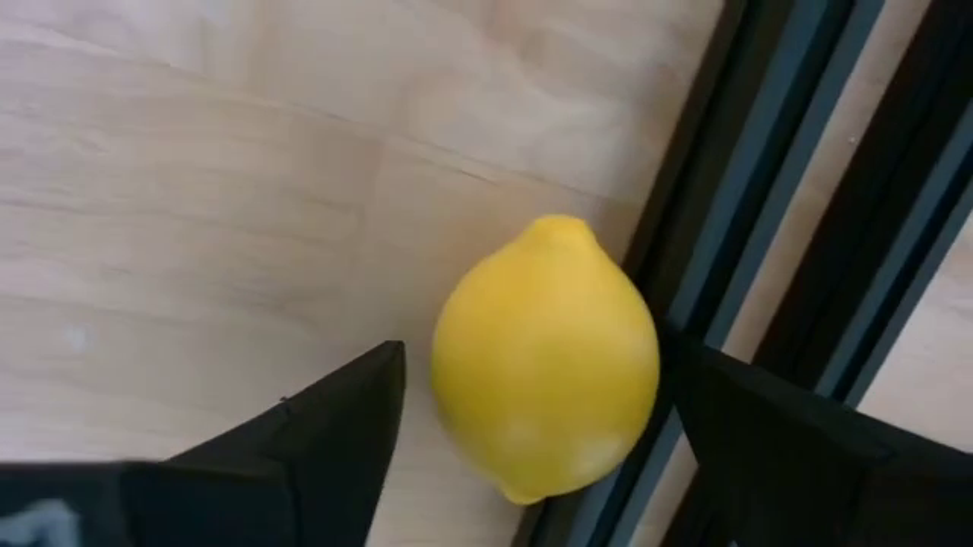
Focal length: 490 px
1. From the hand camera, give the small round yellow fruit at (548, 357)'s vertical offset from the gripper centerline. Give it in millimeters.
up by 12 millimetres
